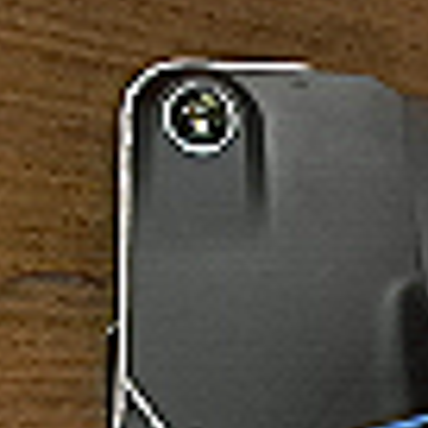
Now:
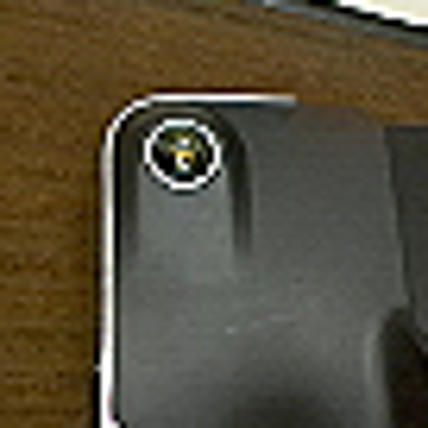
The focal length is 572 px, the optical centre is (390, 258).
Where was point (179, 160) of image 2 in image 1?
[195, 122]
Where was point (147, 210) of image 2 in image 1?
[165, 174]
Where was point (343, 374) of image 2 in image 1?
[353, 341]
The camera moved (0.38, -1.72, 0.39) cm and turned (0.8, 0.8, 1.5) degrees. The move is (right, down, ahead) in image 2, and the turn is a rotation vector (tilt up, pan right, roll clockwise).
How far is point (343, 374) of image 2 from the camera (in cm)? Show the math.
Match in image 1: (353, 341)
Lens distortion: small
Corrected for the turn = (353, 341) rotated by (-0.8, -0.8, -1.5) degrees = (347, 350)
Shift in y = 350 - 374 = -24 px
Pixels from centre = 350 - 258 = 92 px
Depth = (focal length * move down - pixels from centre * move ahead) / shift = (572 * (-1.72) - 92 * 0.39) / (-24) = (-983.84 - 35.88) / (-24) = -1019.72 / (-24) = 42.5 cm
